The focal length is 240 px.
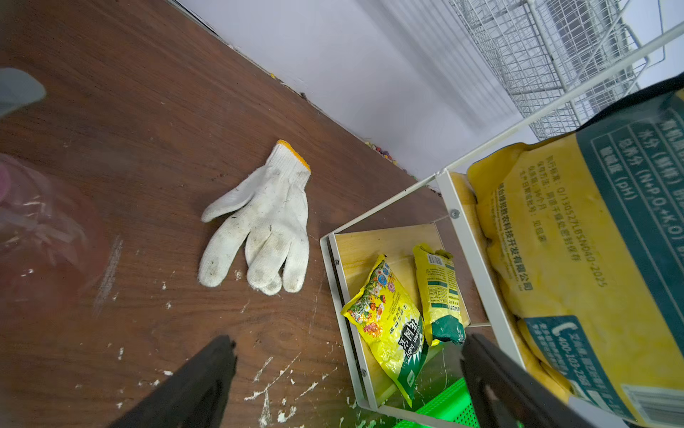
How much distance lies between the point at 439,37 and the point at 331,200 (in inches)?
12.04

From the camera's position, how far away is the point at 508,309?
18.5 centimetres

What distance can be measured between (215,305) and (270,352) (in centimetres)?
7.5

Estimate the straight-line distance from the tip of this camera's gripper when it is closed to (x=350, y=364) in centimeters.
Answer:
25.4

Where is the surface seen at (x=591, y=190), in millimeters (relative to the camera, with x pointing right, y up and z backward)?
(144, 11, -140)

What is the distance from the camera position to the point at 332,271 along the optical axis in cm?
34.3

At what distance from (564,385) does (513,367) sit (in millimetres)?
165

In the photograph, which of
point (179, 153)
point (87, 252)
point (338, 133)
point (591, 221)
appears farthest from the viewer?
point (338, 133)

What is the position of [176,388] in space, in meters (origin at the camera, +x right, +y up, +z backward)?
(-0.047, -0.046, -0.067)

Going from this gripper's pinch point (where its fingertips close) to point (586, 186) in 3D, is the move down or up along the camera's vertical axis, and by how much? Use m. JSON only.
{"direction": "up", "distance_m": 0.064}

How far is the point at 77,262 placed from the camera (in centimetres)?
19.0

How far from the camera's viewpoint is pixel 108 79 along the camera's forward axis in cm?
25.0

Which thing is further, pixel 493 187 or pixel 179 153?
pixel 179 153

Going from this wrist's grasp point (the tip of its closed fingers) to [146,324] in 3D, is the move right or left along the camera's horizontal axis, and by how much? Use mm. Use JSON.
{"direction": "left", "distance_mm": 168}

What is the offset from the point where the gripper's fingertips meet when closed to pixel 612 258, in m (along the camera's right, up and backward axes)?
(0.147, 0.026, -0.037)

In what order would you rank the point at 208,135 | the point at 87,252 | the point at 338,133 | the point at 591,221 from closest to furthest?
the point at 591,221 < the point at 87,252 < the point at 208,135 < the point at 338,133

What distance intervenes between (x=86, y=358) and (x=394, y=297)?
293 mm

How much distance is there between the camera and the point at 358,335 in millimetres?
294

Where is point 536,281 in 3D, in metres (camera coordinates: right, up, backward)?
(0.126, -0.043, -0.159)

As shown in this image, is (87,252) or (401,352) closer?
(87,252)

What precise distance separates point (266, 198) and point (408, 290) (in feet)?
0.843

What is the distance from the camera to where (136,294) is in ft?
0.678

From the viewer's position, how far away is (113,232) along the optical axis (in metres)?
0.211

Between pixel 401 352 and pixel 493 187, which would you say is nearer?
pixel 493 187

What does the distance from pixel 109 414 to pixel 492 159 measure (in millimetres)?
350

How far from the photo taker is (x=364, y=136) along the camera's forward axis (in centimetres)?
55.5

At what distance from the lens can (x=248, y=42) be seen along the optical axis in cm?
39.5
